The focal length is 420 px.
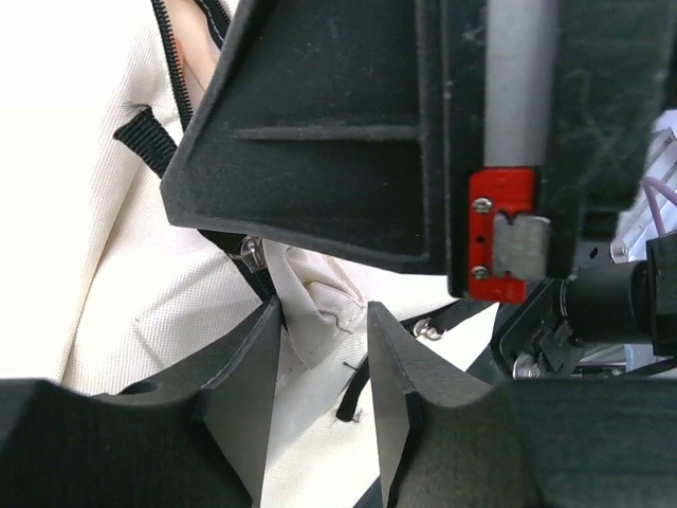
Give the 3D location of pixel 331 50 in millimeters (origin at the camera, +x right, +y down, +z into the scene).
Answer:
(-2, -37, 74)

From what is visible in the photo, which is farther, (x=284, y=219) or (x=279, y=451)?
(x=279, y=451)

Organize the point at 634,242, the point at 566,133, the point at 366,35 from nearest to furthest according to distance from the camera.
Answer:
the point at 566,133 < the point at 366,35 < the point at 634,242

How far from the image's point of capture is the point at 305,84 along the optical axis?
0.259 feet

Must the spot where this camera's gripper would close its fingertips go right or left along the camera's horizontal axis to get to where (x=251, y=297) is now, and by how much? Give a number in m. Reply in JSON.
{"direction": "left", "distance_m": 0.031}

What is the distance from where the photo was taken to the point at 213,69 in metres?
0.18

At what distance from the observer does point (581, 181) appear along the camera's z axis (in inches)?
1.92

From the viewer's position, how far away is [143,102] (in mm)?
163

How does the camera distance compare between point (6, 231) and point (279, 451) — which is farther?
point (279, 451)

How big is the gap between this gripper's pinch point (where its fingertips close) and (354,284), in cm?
4.2

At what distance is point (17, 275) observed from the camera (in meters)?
0.14

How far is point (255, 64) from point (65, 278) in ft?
0.37

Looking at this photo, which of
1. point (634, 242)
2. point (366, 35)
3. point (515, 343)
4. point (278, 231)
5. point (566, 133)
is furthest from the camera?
point (634, 242)

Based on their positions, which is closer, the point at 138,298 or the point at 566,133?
the point at 566,133

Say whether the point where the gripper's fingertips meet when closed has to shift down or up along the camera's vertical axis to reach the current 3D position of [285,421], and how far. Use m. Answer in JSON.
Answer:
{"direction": "down", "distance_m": 0.054}

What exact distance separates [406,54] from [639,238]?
47.9 centimetres

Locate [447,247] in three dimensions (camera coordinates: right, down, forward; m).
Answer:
(0.016, -0.002, 0.063)

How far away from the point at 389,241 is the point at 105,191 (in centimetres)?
12.7

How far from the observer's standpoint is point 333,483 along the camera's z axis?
0.21 meters

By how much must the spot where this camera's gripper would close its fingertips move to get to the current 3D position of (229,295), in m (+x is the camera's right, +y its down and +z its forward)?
(-0.039, -0.004, 0.018)

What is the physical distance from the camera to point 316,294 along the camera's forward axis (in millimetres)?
176

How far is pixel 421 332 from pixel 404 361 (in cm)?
12.4

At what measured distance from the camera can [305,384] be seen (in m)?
0.19

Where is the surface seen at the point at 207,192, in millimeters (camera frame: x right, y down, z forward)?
(-33, -17, 103)

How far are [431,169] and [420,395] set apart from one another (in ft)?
0.12

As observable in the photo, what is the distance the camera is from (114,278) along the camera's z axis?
151 mm

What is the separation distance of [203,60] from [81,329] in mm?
122
